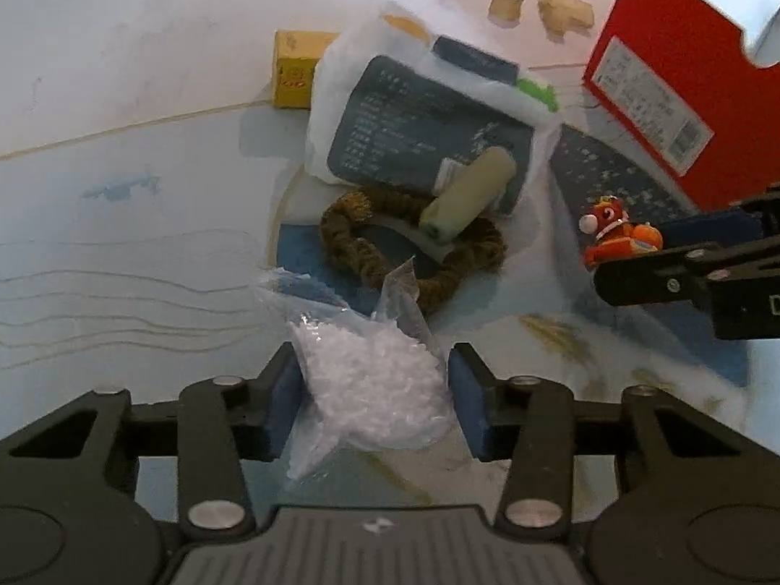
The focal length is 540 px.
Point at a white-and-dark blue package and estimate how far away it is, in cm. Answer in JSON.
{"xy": [426, 113], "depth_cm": 23.4}
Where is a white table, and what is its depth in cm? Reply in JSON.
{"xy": [21, 70], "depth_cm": 26.6}
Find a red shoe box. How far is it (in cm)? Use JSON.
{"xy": [722, 92], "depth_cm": 26.5}
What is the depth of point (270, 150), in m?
0.258
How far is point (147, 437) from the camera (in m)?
0.090
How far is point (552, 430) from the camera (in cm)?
8.2
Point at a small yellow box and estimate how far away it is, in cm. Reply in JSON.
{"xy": [296, 77], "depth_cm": 26.8}
